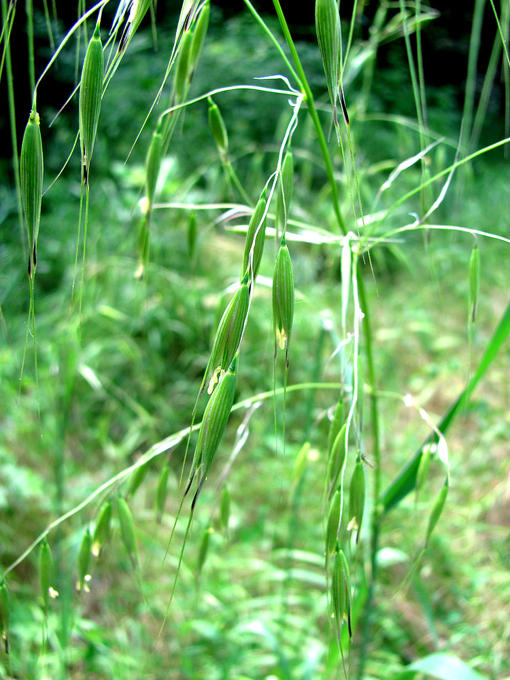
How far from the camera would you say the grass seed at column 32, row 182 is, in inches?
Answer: About 4.8 inches from the camera.
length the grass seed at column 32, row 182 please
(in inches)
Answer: 1.0 inches or so.
